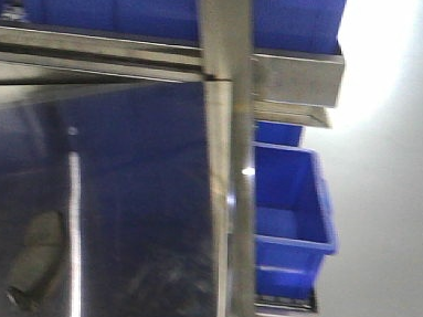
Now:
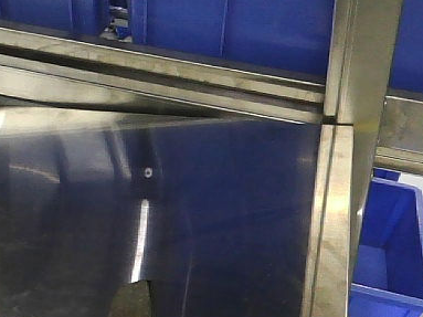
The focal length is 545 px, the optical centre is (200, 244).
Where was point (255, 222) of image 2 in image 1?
[149, 161]
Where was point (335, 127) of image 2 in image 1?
[214, 83]
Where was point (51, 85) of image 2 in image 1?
out of view
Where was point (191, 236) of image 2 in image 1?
[95, 177]
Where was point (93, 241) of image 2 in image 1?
[7, 189]
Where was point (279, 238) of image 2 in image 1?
[170, 170]
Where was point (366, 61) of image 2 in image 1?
[232, 22]
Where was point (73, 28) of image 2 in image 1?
out of view
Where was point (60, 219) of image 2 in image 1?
out of view
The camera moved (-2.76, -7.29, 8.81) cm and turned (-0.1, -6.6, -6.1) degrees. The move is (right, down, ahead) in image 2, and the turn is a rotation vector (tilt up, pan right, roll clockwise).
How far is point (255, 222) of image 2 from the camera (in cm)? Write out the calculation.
Match in image 1: (149, 161)
Lens distortion: small
Without the rotation = (149, 161) rotated by (0.1, 6.6, 6.1) degrees = (221, 159)
Disparity in y = 159 - 222 = -63 px
Pixels from centre = 159 - 244 = -85 px
Depth = (focal length * move down - pixels from centre * move ahead) / disparity = (545 * (-7.29) - (-85) * 8.81) / (-63) = (-3973.05 - (-748.85)) / (-63) = -3224.2 / (-63) = 51.2 cm
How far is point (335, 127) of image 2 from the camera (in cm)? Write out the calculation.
Match in image 1: (214, 83)
Lens distortion: small
Without the rotation = (214, 83) rotated by (0.1, 6.6, 6.1) degrees = (295, 86)
Disparity in y = 86 - 127 = -41 px
Pixels from centre = 86 - 244 = -158 px
Depth = (focal length * move down - pixels from centre * move ahead) / disparity = (545 * (-7.29) - (-158) * 8.81) / (-41) = (-3973.05 - (-1391.98)) / (-41) = -2581.07 / (-41) = 63.0 cm
